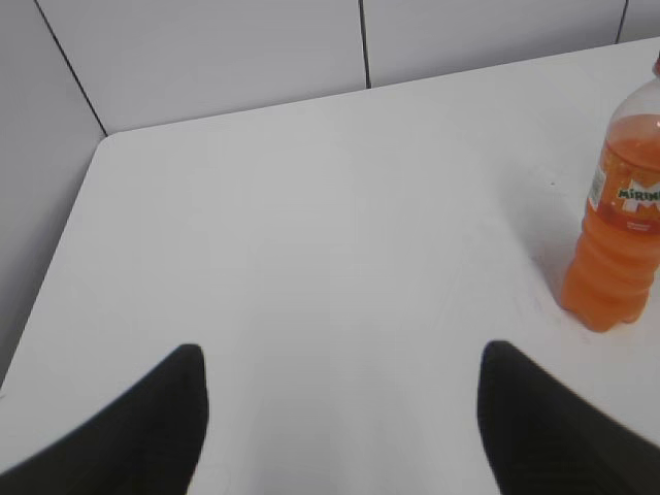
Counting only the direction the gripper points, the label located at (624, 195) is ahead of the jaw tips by 0.209 m.
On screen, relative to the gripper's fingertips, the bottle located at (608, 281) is higher.
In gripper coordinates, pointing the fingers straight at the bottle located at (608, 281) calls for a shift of 0.193 m to the right and 0.087 m down.
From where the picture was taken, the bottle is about 0.362 m away.
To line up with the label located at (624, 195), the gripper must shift right.
